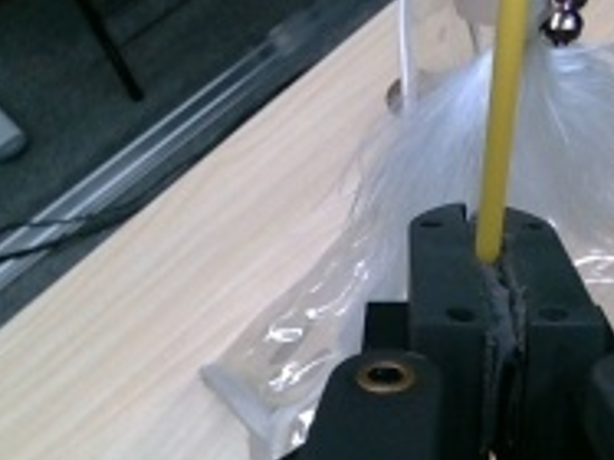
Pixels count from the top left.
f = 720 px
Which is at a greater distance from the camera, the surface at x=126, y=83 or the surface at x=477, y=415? the surface at x=126, y=83
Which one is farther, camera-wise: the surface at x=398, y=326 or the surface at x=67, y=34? the surface at x=67, y=34
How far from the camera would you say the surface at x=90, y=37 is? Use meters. 1.60m
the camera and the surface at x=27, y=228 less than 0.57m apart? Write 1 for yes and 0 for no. 0
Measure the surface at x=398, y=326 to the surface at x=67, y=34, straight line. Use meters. 1.67m
